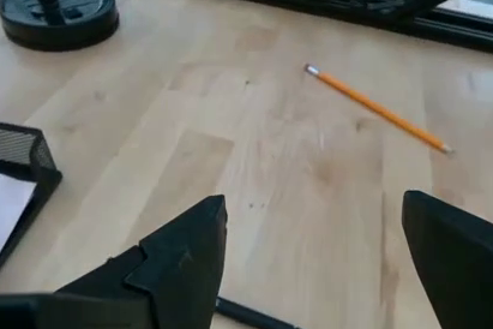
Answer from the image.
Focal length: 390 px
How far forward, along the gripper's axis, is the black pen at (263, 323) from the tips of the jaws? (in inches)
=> 3.7 inches.
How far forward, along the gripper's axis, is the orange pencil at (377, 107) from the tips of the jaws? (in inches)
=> 12.3 inches.
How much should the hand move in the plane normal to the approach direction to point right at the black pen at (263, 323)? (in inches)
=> Left by 0.7 inches, then down by 5.5 inches.
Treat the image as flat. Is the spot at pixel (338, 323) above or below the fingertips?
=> Below.
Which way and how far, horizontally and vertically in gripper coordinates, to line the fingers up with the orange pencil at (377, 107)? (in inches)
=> Right by 3.9 inches, then down by 2.3 inches.
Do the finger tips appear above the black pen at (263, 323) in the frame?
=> Yes.
